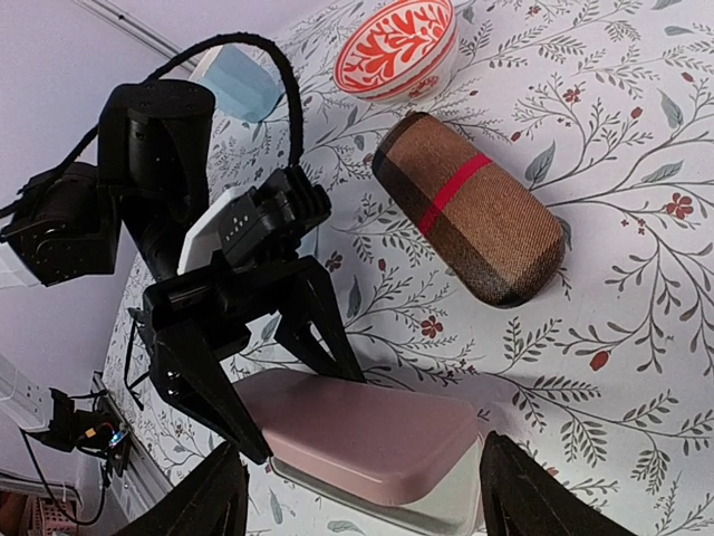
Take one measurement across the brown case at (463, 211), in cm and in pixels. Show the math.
True span: about 5.7 cm
Endpoints: (431, 244), (504, 171)
Span in pixels = sqrt((504 - 431)^2 + (244 - 171)^2) = 103 px
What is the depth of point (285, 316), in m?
0.227
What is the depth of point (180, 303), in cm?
17.9
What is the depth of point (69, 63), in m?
0.564
